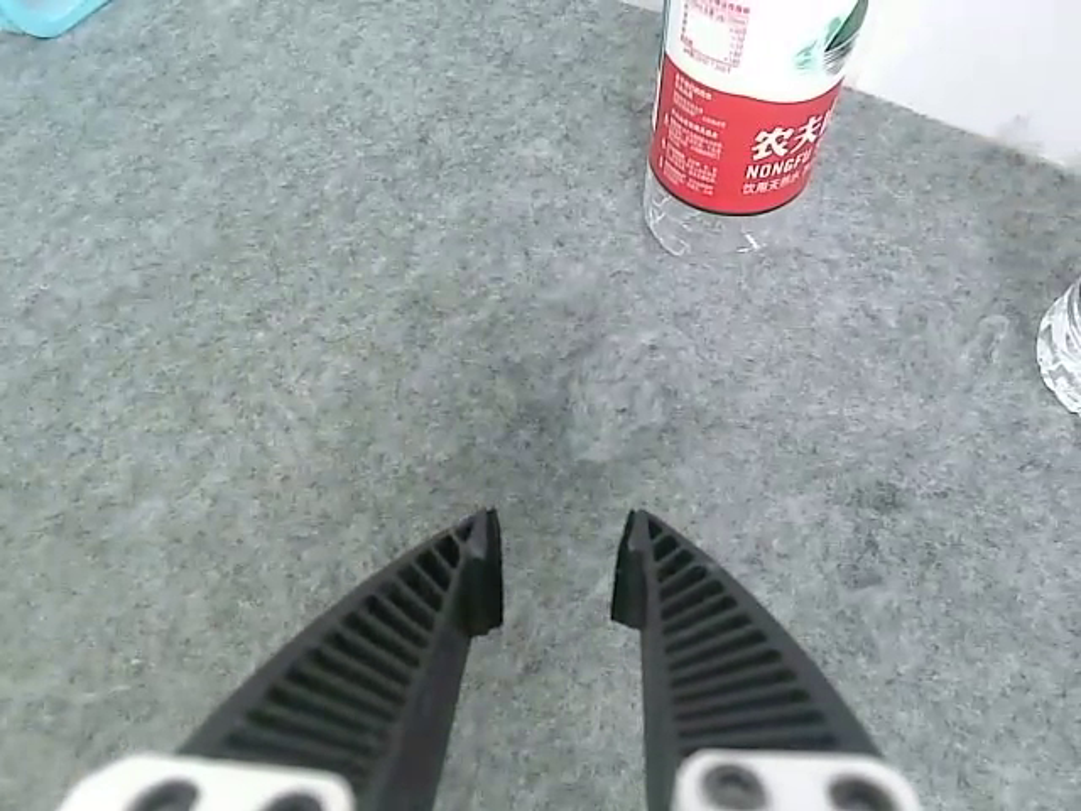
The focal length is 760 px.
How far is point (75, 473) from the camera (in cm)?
27.6
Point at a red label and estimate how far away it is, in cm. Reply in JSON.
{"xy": [745, 139], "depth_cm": 24.8}
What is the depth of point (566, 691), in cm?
23.8
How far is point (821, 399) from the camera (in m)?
0.284
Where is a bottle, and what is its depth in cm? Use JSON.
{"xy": [705, 225], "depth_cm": 28.7}
